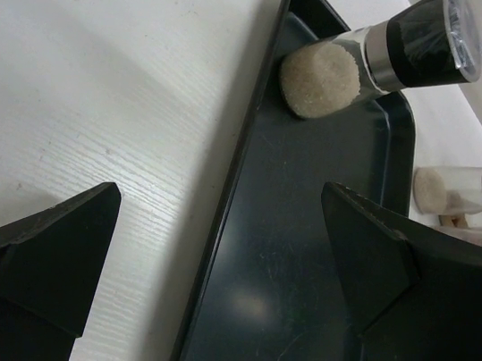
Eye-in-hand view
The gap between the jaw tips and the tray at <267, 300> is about 14 cm.
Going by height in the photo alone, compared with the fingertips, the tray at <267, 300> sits lower.
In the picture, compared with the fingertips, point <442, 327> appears lower.
